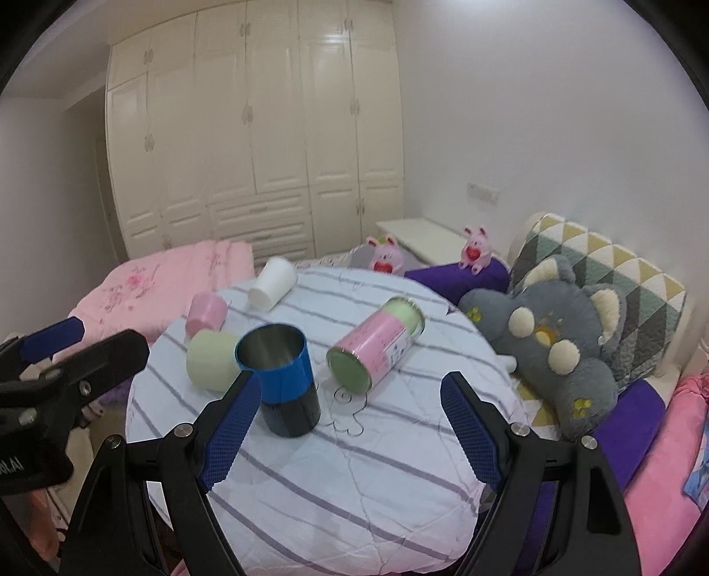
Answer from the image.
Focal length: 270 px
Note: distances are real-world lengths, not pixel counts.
From point column 344, row 252 to point column 232, row 251 it is 1.00 metres.
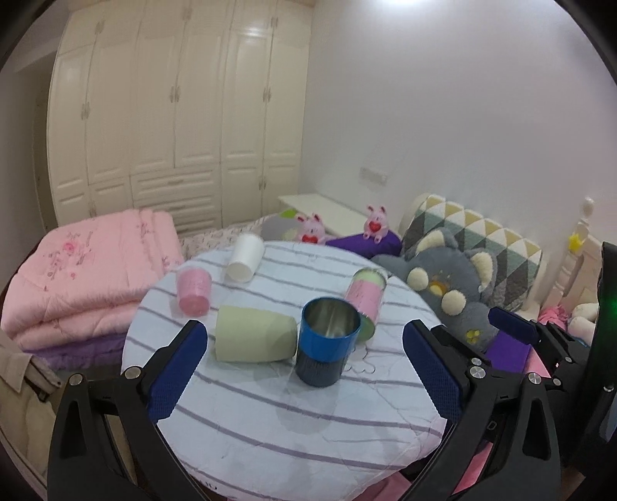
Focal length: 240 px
From point column 349, row 78 to point column 172, row 153 it is 1.47 metres.
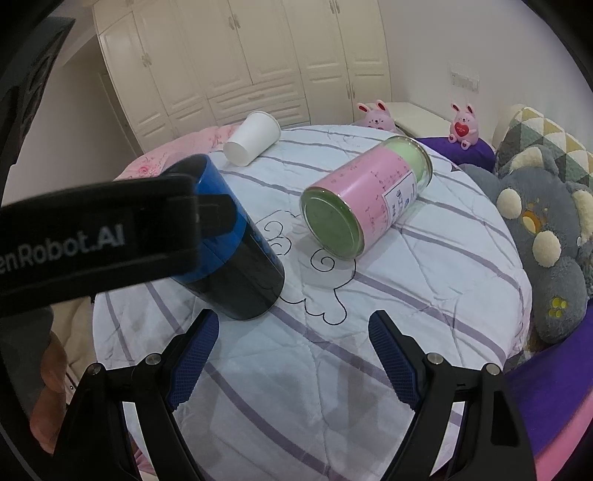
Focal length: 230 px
From point column 152, row 167 to point column 350, row 260 it is 1.22 metres.
